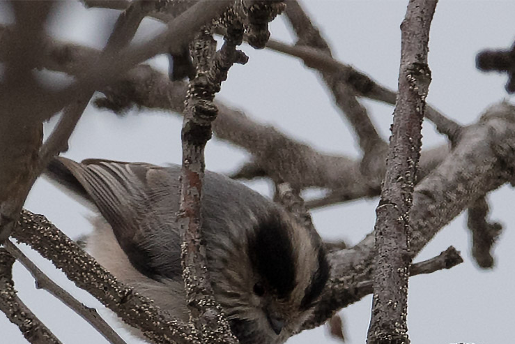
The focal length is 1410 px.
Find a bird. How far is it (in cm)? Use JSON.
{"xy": [232, 236], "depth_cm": 39.1}
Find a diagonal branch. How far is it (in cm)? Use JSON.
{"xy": [143, 311], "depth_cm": 29.2}
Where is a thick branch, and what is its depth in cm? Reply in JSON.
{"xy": [439, 195], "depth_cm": 38.0}
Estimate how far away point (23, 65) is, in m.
0.201
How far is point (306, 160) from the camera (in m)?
0.457
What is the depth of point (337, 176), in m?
0.457
